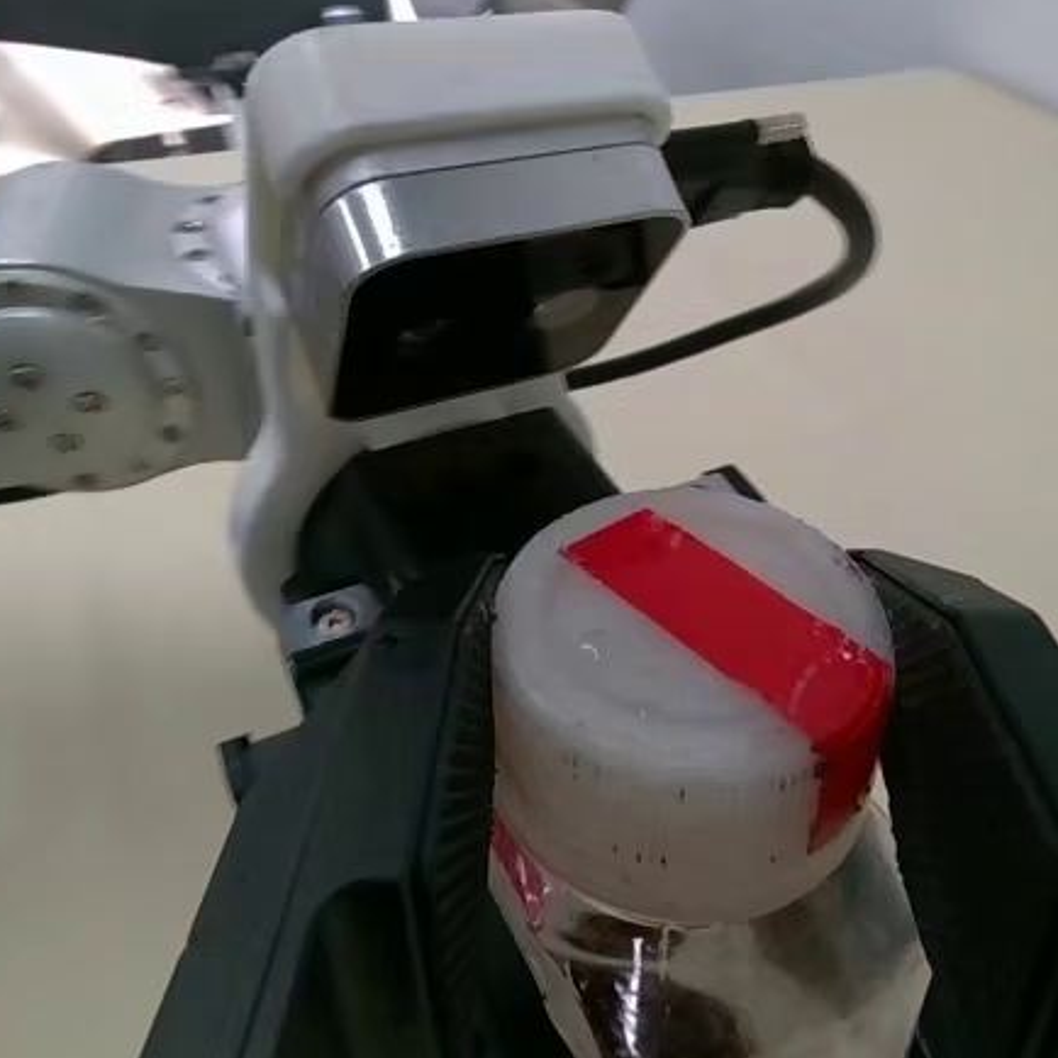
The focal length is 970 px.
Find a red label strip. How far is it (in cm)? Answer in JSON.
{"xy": [822, 681], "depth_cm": 8.2}
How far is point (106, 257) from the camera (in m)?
0.18
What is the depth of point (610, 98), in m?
0.11
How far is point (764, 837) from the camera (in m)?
0.08
